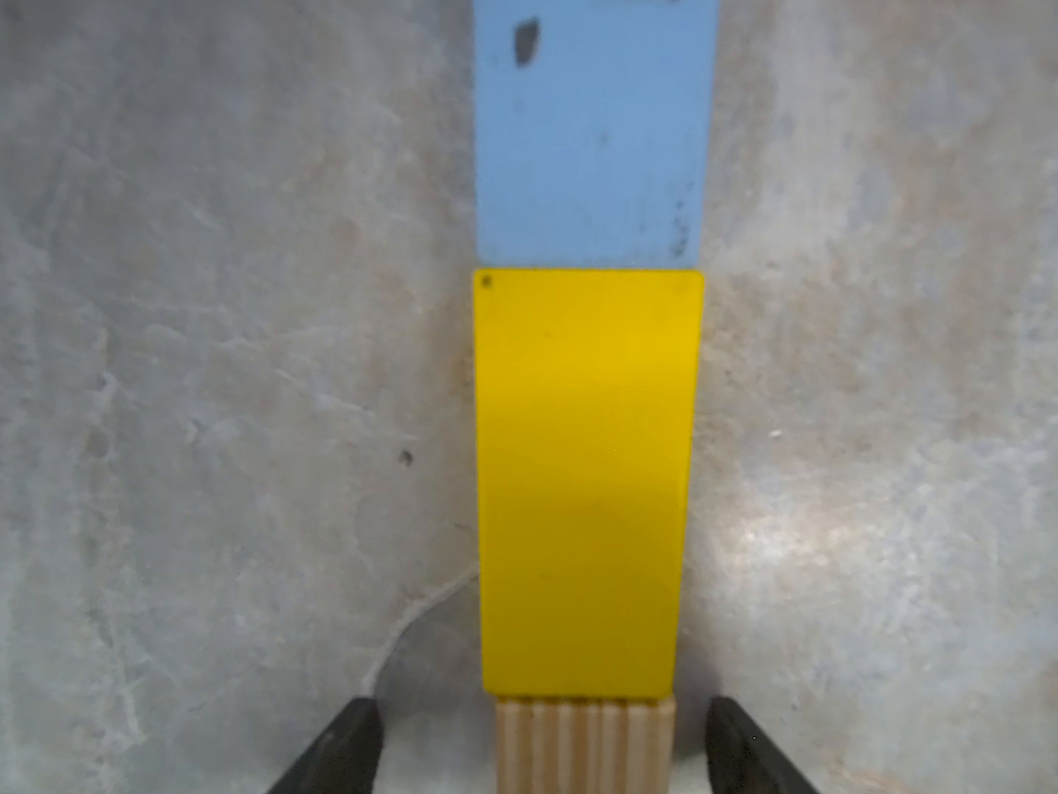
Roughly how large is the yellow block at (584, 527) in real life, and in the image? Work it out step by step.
Real size ≈ 6.0 cm
Edge pixels: (583, 696), (588, 270)
Apparent size = √((588 − 583)² + (696 − 270)²) = 426 px
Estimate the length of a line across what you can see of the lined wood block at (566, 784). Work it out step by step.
Real size ≈ 2.8 cm
Edge pixels: (497, 784), (667, 784)
Apparent size = 667 − 497 = 170 px
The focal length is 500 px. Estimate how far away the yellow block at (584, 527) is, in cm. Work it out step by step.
Depth = focal length × real size / apparent size = 500 × 6.0 / 426 = 7.0 cm
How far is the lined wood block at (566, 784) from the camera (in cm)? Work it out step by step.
Depth = focal length × real size / apparent size = 500 × 2.8 / 170 = 8.2 cm
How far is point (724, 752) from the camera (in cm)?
8.5
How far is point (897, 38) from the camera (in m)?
0.070
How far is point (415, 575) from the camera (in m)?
0.090
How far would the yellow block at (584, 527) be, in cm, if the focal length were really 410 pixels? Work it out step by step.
Depth = focal length × real size / apparent size = 410 × 6.0 / 426 = 5.8 cm
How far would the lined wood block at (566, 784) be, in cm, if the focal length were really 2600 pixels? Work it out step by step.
Depth = focal length × real size / apparent size = 2600 × 2.8 / 170 = 42.8 cm
